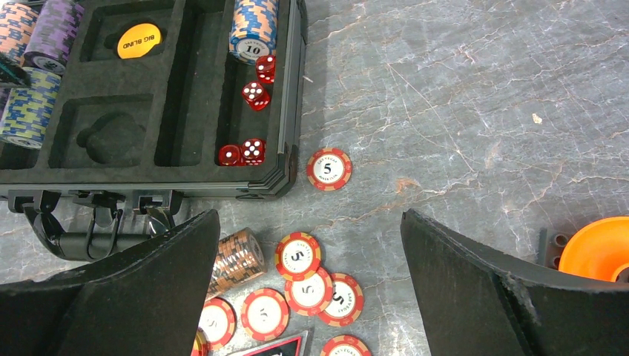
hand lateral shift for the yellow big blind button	Left by 174 millimetres.
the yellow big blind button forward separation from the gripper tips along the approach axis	233 millimetres.
